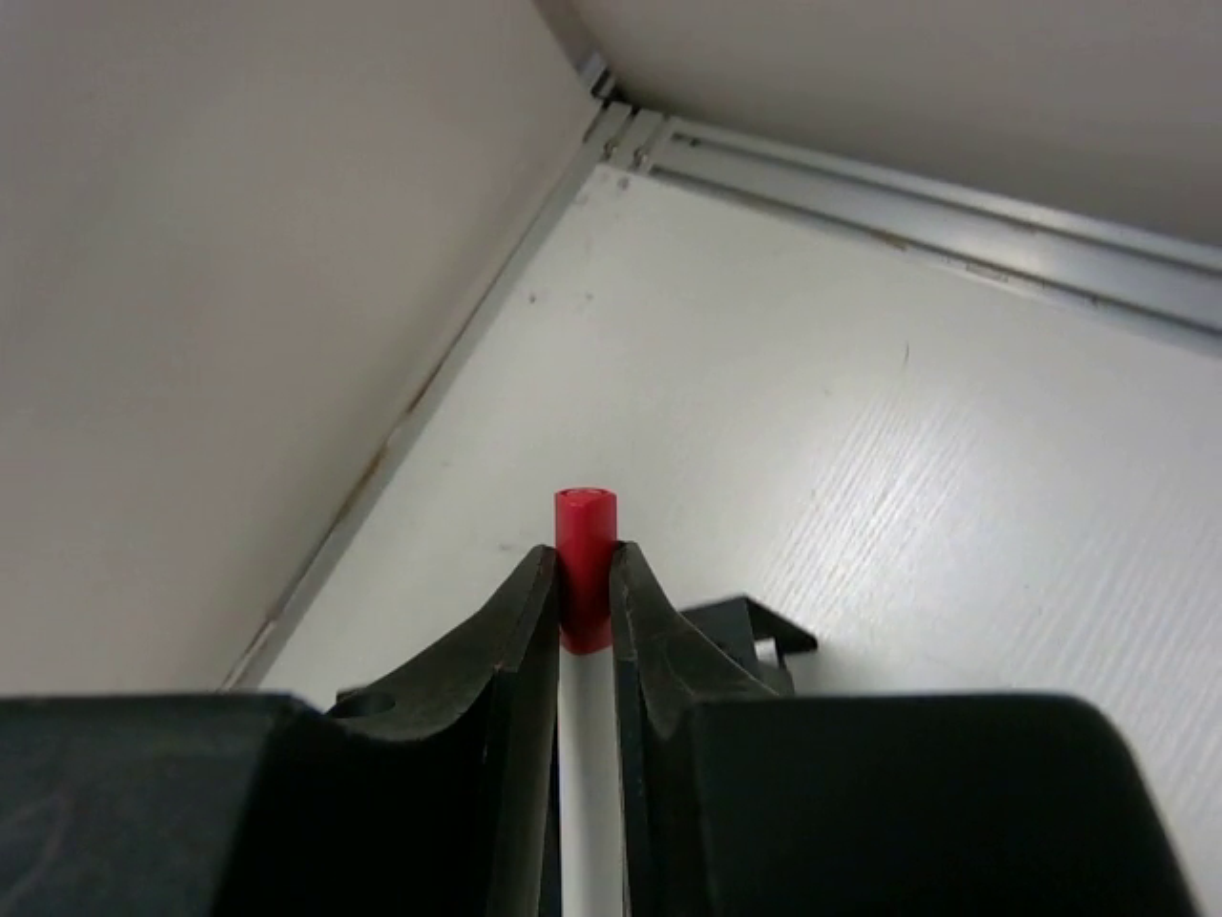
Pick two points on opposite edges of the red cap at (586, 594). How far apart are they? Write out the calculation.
Physical size ≈ 3.2 cm
Opposite edges: (586, 488), (586, 652)
Apparent size = 652 − 488 = 164 px
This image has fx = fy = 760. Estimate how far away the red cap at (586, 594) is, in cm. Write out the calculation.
Depth = focal length × physical size / apparent size = 760 × 3.2 / 164 = 14.8 cm
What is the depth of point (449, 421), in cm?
53.2
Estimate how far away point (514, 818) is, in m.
0.081
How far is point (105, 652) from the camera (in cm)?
46.7
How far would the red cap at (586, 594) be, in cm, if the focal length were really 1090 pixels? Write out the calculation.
Depth = focal length × physical size / apparent size = 1090 × 3.2 / 164 = 21.3 cm
